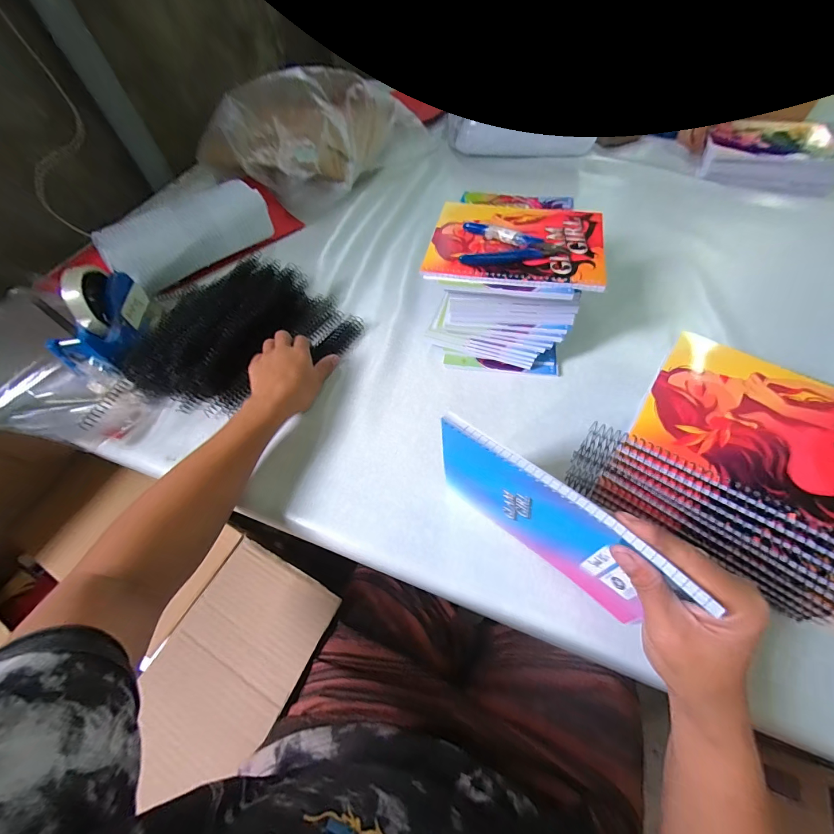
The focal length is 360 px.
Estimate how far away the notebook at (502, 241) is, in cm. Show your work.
Edge pixels: (429, 243), (605, 255)
True size ≈ 20.8 cm
Size in pixels = sqrt((605 - 429)^2 + (255 - 243)^2) = 176 px
Distance from the camera = focal length * true size / size in pixels = 360 * 20.8 / 176 = 42.5 cm
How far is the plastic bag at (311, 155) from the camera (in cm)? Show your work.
Edge pixels: (197, 159), (426, 132)
True size ≈ 46.8 cm
Size in pixels = sqrt((426 - 197)^2 + (159 - 132)^2) = 231 px
Distance from the camera = focal length * true size / size in pixels = 360 * 46.8 / 231 = 72.9 cm
